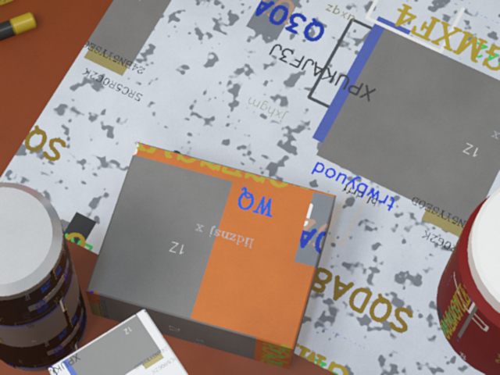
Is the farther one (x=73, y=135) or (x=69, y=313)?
(x=73, y=135)

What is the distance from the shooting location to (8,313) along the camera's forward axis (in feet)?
2.029

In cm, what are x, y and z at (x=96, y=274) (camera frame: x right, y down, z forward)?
(-7.7, 4.3, 69.3)

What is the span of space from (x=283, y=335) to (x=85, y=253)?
125 mm

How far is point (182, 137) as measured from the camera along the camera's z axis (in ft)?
2.518

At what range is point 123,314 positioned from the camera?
0.711 meters

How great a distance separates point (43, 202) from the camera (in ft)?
1.998

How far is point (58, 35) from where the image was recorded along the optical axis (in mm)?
790

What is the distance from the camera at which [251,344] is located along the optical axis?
69.4 cm

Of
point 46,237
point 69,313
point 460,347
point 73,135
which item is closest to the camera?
point 46,237

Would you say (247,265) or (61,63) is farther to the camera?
(61,63)

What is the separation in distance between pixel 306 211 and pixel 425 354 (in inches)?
3.88

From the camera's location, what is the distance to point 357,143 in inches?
30.26

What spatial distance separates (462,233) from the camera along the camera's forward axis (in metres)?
0.666

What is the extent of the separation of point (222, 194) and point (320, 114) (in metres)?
0.094

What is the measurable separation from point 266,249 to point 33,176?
14.3 cm

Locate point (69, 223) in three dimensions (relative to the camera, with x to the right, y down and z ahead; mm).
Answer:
(-97, 20, 747)
